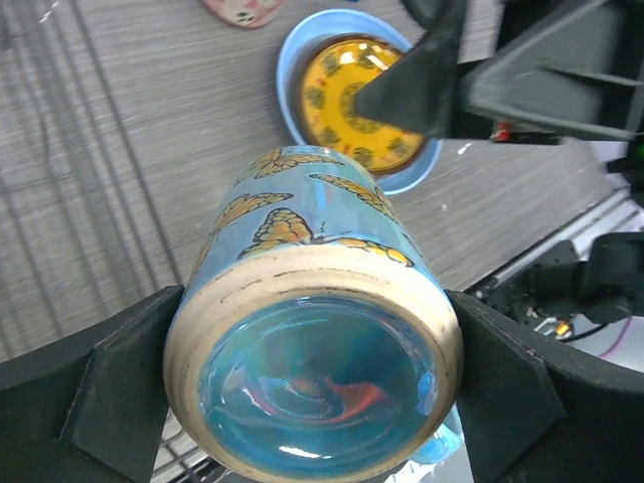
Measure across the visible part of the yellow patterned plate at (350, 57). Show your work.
Physical size ≈ 14.4 cm
Opposite edges: (335, 36), (372, 173)
Size in the image = √((372 − 335)² + (173 − 36)²) = 142 px
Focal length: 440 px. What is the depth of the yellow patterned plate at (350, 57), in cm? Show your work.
Distance from the camera = focal length × physical size ÷ size in the image = 440 × 14.4 ÷ 142 = 44.6 cm
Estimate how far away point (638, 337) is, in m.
0.66
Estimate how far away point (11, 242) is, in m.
0.30
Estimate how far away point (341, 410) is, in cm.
11.6
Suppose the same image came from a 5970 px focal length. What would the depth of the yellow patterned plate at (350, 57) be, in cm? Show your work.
Distance from the camera = focal length × physical size ÷ size in the image = 5970 × 14.4 ÷ 142 = 605.4 cm
